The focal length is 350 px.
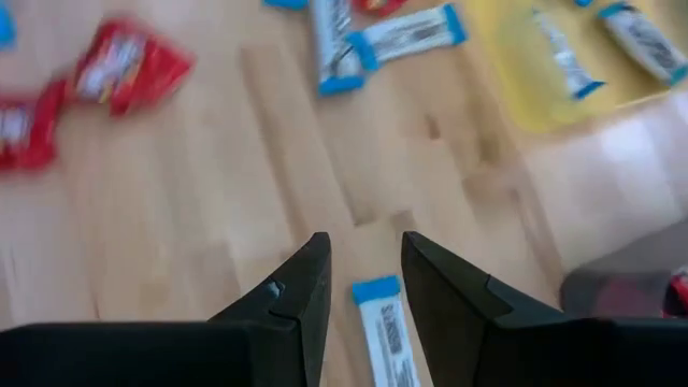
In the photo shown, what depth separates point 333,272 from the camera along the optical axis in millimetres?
243

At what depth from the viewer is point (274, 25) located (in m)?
0.268

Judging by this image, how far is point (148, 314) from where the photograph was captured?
0.224 meters

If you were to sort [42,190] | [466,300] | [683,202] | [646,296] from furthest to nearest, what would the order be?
[683,202], [42,190], [646,296], [466,300]

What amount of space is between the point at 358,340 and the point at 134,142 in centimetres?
20.5

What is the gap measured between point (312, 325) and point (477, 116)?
0.824 feet

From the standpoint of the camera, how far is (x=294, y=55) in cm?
26.6

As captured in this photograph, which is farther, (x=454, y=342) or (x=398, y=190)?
(x=398, y=190)

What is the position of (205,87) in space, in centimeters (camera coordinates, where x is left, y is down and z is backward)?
(9.8, -7.5, -25.4)

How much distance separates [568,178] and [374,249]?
16.9 centimetres

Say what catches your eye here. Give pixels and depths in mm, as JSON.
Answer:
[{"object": "blue-and-white bar", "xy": [384, 329], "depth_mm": 231}]

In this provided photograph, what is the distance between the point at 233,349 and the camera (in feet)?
0.116

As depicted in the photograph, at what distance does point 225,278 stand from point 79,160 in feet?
0.417

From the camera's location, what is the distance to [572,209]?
27.4 cm

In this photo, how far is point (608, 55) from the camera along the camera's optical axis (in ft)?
0.984

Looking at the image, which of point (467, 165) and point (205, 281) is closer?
point (205, 281)

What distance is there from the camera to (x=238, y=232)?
0.240 m

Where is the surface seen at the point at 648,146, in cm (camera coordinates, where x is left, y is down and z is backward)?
(-26.0, -3.7, -29.3)
